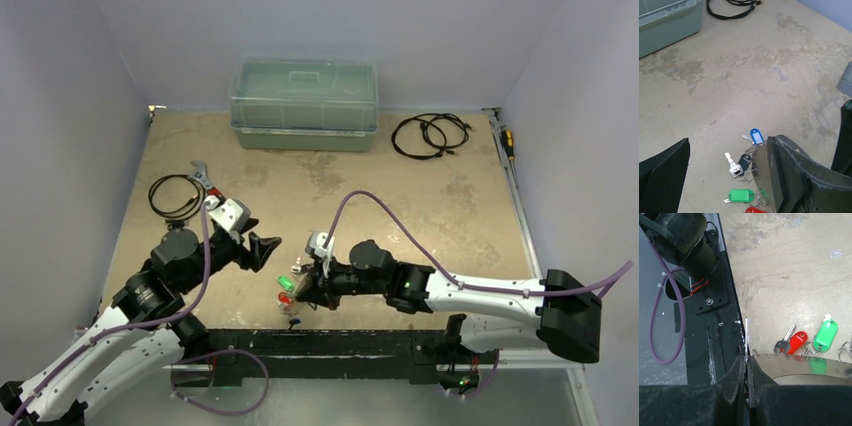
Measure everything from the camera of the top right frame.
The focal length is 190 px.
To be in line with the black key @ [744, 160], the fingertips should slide 0.014 m to the right.
